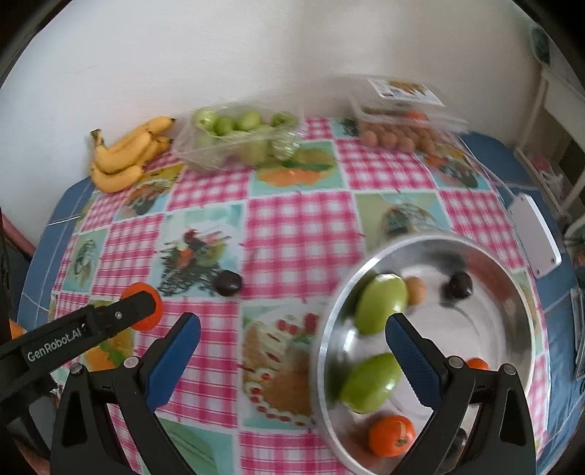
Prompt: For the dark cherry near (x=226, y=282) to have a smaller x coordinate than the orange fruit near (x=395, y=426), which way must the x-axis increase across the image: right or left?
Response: Right

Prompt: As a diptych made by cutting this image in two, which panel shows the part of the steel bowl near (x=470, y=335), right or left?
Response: Right

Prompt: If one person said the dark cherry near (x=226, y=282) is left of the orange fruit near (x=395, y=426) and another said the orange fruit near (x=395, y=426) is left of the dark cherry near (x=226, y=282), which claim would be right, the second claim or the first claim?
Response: The first claim

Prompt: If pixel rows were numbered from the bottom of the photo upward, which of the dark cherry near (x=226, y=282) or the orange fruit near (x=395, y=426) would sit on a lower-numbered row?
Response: The orange fruit

